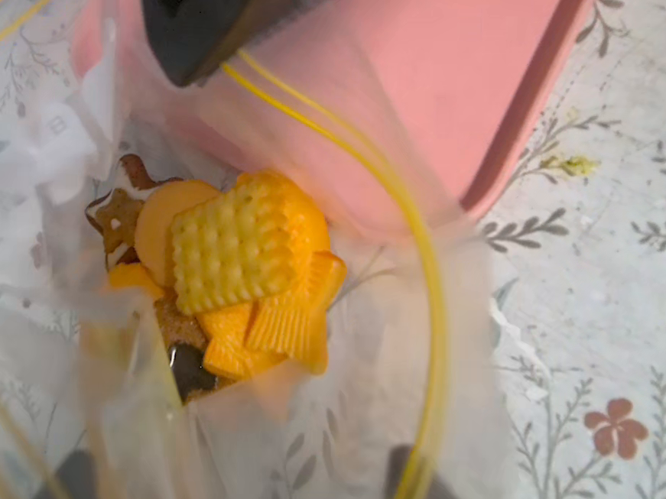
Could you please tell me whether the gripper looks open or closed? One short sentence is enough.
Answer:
The gripper looks open, with two dark tips set apart at the bottom edge.
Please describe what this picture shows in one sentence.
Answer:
A clear plastic bag with a yellow strip holds yellow-orange and brown cookie-like pieces, next to a pink tray on a pale floral tablecloth.
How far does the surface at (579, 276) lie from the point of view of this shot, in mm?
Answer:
171 millimeters
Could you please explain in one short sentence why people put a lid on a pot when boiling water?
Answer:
A lid traps heat and steam, so the water boils sooner.
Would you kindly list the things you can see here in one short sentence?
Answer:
I can see a clear bag with a yellow strip, cookie-shaped items, a pink tray, a floral tablecloth and some dark gripper parts.
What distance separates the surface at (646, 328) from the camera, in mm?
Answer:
164 millimeters
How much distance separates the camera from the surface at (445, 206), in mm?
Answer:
180 millimeters
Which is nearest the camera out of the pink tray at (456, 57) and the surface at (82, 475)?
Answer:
the surface at (82, 475)
